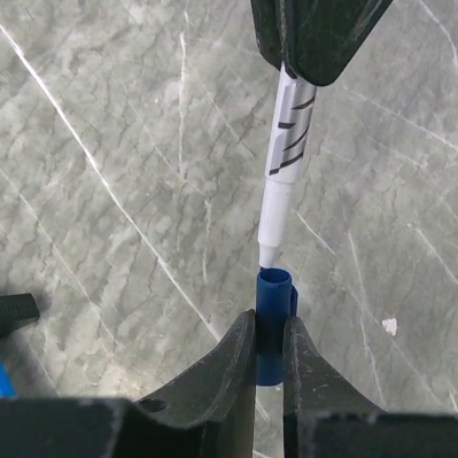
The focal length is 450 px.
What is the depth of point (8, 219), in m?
0.232
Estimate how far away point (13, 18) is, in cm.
25.5
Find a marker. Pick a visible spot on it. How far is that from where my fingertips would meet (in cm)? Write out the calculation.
Where the fingertips would meet: at (274, 326), depth: about 14.9 cm
Marker: at (295, 96), depth: about 11.2 cm
Ahead = object depth - fingertip depth = 11.2 - 14.9 = -3.7 cm
Right of the fingertips: about 0.7 cm
Down from the fingertips: about -6.2 cm
Distance = sqrt(ahead^2 + right^2 + down^2) = sqrt((-3.7)^2 + 0.7^2 + (-6.2)^2) = 7.3 cm
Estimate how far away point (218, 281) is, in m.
0.238
